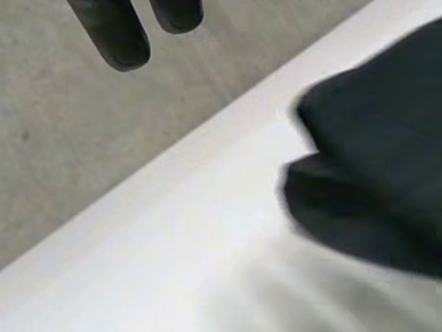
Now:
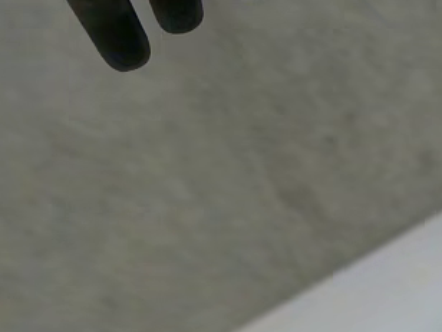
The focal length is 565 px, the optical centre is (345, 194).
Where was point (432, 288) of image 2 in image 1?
[339, 72]
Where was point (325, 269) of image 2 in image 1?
[241, 84]
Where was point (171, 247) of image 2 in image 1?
[77, 75]
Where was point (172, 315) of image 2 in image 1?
[94, 143]
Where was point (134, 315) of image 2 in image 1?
[54, 147]
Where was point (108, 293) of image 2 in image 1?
[21, 128]
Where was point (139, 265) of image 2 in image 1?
[48, 96]
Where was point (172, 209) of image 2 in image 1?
[70, 34]
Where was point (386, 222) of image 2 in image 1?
[297, 30]
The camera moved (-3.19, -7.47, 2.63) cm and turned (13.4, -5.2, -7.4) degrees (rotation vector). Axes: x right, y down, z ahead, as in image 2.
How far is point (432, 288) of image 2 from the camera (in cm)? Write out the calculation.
In image 1: (339, 72)
Lens distortion: small
With the camera's turn undone = (339, 72) rotated by (-13.4, 5.2, 7.4) degrees = (397, 209)
Disparity in y = 209 − 288 = -79 px
Pixels from centre = 209 − 194 = 15 px
Depth = (focal length × move down − pixels from centre × move ahead) / disparity = (565 × (-7.47) − 15 × 2.63) / (-79) = (-4220.55 − 39.45) / (-79) = -4260 / (-79) = 53.9 cm
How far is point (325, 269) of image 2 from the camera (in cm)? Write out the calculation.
In image 1: (241, 84)
Lens distortion: small
With the camera's turn undone = (241, 84) rotated by (-13.4, 5.2, 7.4) degrees = (301, 209)
Disparity in y = 209 − 269 = -60 px
Pixels from centre = 209 − 194 = 15 px
Depth = (focal length × move down − pixels from centre × move ahead) / disparity = (565 × (-7.47) − 15 × 2.63) / (-60) = (-4220.55 − 39.45) / (-60) = -4260 / (-60) = 71.0 cm
